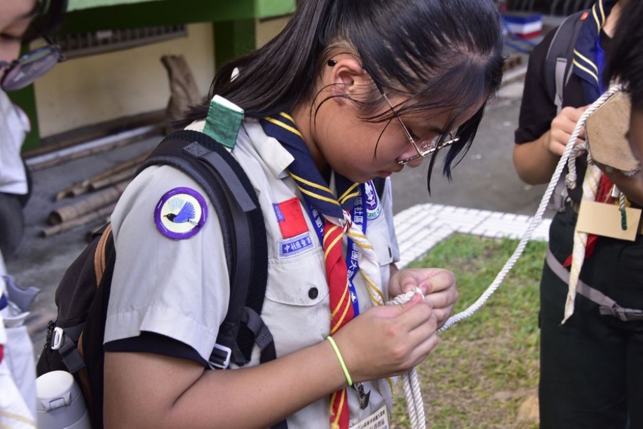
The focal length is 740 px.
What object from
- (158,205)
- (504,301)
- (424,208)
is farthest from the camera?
(424,208)

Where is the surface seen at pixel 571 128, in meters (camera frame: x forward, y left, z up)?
(1.92, -0.65, 0.22)

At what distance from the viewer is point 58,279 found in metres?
4.39

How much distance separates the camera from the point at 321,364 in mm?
1315

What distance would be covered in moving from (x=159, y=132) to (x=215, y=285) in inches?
219

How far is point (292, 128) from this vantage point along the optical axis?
1.39m

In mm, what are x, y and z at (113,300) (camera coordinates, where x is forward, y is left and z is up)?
(1241, 347, -144)

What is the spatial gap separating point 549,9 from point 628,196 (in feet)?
40.4

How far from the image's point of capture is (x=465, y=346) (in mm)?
3783

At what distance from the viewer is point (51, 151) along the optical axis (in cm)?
591

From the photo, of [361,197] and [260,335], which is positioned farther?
[361,197]

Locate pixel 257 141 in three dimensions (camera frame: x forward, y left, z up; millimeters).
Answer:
(1376, 119, 136)

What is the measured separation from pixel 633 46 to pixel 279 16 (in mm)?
4928

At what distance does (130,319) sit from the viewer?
1.21 meters

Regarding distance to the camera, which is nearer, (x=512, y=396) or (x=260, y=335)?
(x=260, y=335)

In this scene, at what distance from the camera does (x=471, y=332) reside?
389 cm

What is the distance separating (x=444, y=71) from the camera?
1.31 meters

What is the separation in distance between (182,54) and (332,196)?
19.8 ft

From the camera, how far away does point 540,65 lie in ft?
7.27

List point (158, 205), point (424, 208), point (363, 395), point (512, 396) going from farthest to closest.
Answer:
point (424, 208)
point (512, 396)
point (363, 395)
point (158, 205)

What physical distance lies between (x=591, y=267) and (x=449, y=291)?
67 centimetres

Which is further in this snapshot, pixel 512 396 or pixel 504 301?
pixel 504 301

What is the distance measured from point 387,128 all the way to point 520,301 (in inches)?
121
